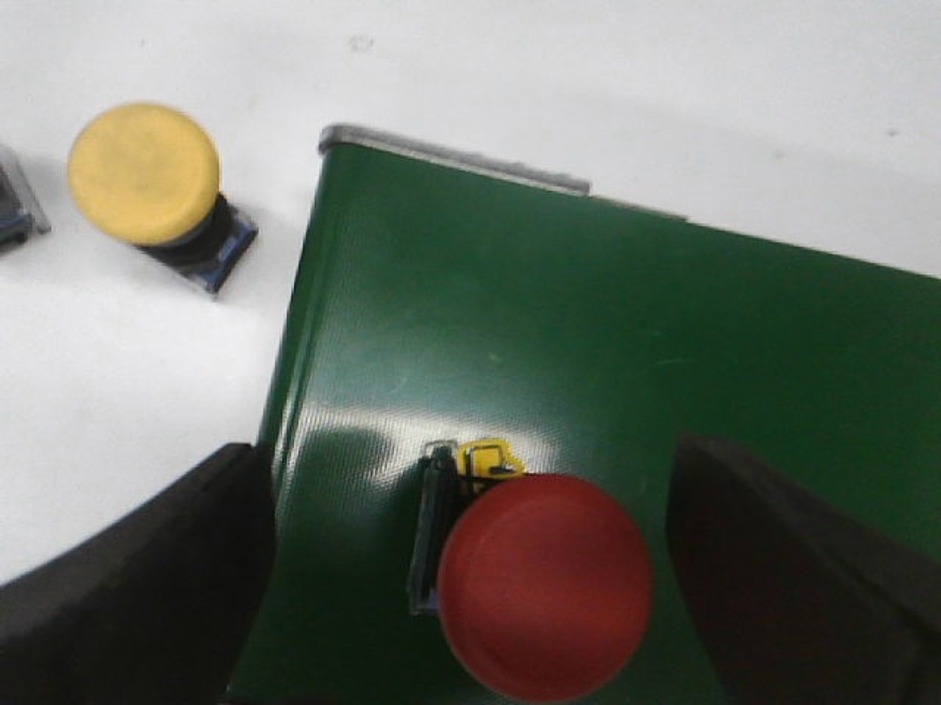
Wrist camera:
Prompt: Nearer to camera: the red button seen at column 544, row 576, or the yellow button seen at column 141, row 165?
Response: the red button

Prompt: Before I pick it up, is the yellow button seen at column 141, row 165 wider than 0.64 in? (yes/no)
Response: yes

